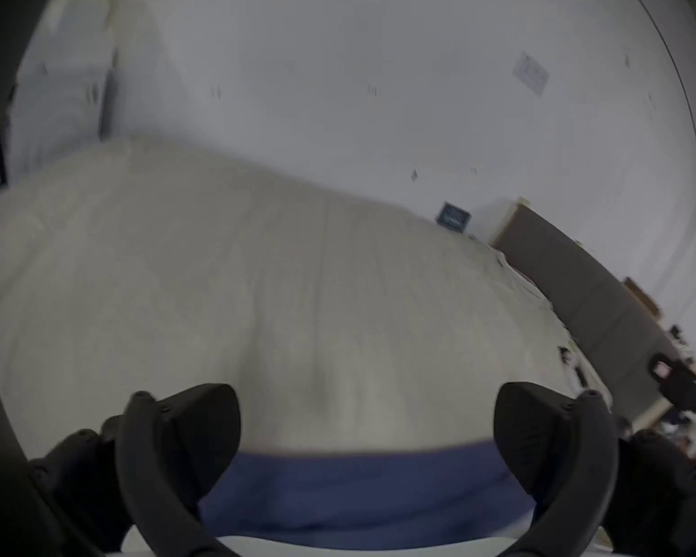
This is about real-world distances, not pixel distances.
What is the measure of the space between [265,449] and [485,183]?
53.31 inches

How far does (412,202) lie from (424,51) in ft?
2.335

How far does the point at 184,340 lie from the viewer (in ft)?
0.941

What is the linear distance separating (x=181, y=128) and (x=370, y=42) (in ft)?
2.936

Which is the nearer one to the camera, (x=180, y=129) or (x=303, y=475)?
(x=303, y=475)

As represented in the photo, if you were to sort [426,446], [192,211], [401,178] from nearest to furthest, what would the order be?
1. [426,446]
2. [192,211]
3. [401,178]

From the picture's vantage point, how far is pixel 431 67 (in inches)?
30.79

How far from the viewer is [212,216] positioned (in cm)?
52.0

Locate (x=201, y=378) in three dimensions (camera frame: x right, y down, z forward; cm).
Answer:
(-17.6, 12.0, 26.2)

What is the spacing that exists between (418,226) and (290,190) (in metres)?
0.528

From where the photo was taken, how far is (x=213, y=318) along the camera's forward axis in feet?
1.089

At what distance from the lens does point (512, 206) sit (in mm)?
1139

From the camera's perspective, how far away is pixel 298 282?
1.526 feet

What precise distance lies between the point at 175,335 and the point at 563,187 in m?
1.835

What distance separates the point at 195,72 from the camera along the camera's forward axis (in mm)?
726

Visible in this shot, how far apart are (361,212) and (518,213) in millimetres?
849

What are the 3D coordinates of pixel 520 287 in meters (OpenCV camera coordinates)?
(0.690, 0.045, 0.877)

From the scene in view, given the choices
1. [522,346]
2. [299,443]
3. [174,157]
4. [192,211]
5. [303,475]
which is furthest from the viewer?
[174,157]

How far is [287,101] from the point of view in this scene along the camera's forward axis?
2.832ft

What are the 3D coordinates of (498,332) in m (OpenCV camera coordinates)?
(0.387, 0.147, 0.583)

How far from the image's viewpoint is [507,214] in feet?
3.884

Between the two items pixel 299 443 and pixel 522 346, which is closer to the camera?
pixel 299 443

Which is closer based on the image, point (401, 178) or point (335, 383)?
point (335, 383)
